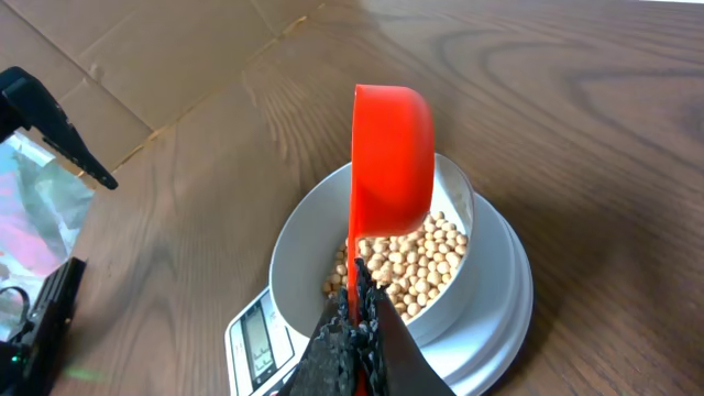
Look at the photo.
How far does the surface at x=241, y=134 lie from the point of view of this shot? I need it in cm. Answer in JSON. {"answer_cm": 59.6}
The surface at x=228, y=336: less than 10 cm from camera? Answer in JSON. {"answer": false}
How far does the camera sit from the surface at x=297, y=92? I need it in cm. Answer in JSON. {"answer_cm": 58.3}
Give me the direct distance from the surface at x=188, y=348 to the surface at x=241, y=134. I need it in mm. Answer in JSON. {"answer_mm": 362}
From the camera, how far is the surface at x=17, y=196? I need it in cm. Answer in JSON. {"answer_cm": 86.0}
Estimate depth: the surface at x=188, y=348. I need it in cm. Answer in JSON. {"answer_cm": 33.0}
